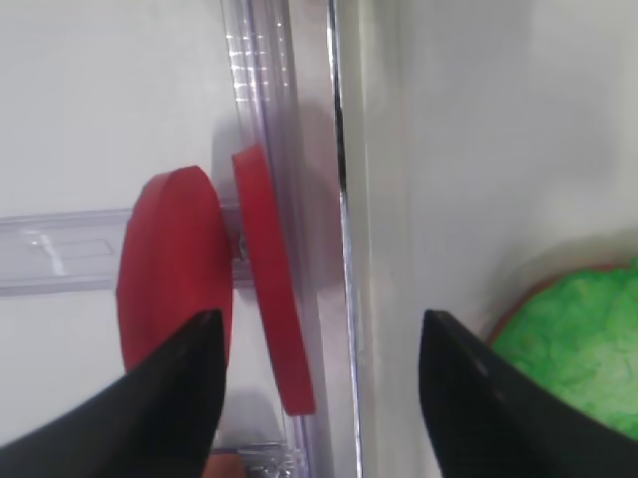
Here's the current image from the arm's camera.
Which is nearer to the camera, would you say: the white rimmed tray or the inner slice? Reply in plain English.
The inner slice, it seems.
How long would the inner slice be if I held it up to a ruler? Reply in plain English.
Somewhere around 0.073 m.
Could you work out the distance between the white rimmed tray at (419, 149) and the inner slice at (274, 289)? Reply in plain English.
Estimated: 0.093 m.
